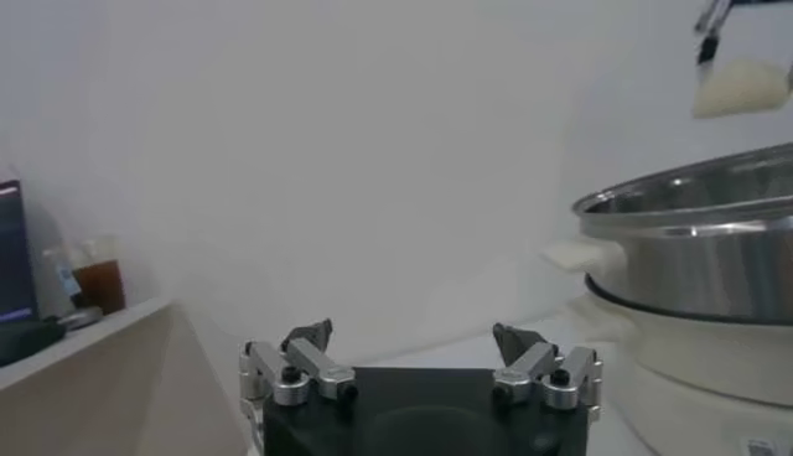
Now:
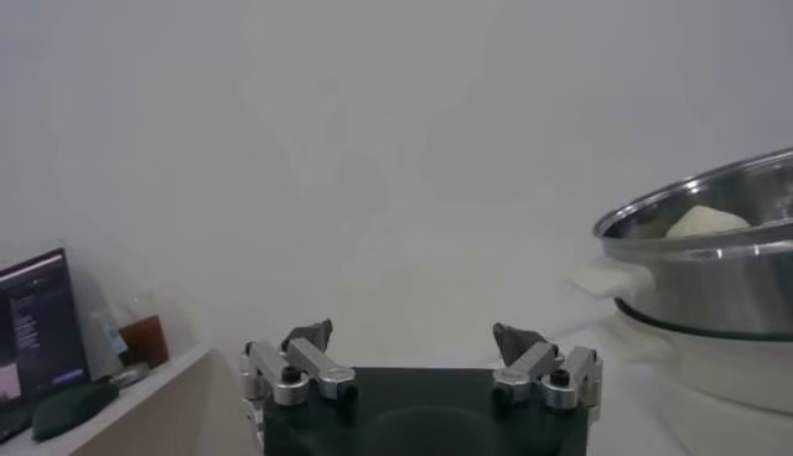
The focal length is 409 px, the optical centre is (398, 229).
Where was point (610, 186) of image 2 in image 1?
[593, 175]
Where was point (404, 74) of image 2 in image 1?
[398, 36]
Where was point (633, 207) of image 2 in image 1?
[614, 192]
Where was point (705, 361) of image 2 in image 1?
[666, 342]
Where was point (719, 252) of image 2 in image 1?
[693, 229]
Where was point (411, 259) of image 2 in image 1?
[387, 228]
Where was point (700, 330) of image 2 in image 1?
[665, 310]
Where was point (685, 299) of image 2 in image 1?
[655, 277]
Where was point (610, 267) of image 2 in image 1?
[584, 242]
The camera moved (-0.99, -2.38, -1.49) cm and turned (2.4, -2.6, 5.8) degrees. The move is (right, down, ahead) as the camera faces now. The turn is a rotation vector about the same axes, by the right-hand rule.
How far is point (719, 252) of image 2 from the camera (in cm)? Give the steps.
In image 1: (693, 229)
Lens distortion: small
Corrected for the turn = (693, 229) rotated by (-2.4, 2.6, -5.8) degrees = (721, 215)
Parallax in y = 215 - 252 = -37 px
Pixels from centre = 215 - 229 = -14 px
Depth = (focal length · move down - pixels from centre · move ahead) / parallax = (409 · (-2.38) - (-14) · (-1.49)) / (-37) = (-973.42 - 20.86) / (-37) = -994.28 / (-37) = 26.9 cm
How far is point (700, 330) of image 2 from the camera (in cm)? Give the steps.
In image 1: (665, 310)
Lens distortion: small
Corrected for the turn = (665, 310) rotated by (-2.4, 2.6, -5.8) degrees = (703, 301)
Parallax in y = 301 - 330 = -29 px
Pixels from centre = 301 - 229 = 72 px
Depth = (focal length · move down - pixels from centre · move ahead) / parallax = (409 · (-2.38) - 72 · (-1.49)) / (-29) = (-973.42 - (-107.28)) / (-29) = -866.14 / (-29) = 29.9 cm
